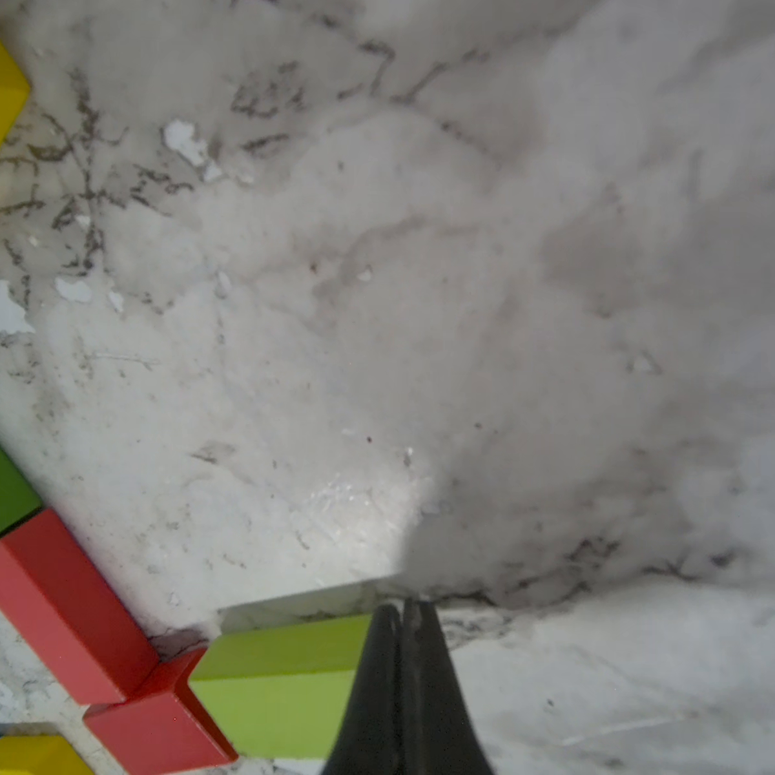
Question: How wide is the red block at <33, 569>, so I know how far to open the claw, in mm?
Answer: 30 mm

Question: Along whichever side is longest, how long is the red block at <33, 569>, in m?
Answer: 0.059 m

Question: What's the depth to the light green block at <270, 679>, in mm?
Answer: 108 mm

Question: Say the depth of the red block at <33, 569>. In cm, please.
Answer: 12.5 cm

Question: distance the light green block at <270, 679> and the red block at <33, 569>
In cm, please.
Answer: 7.8 cm

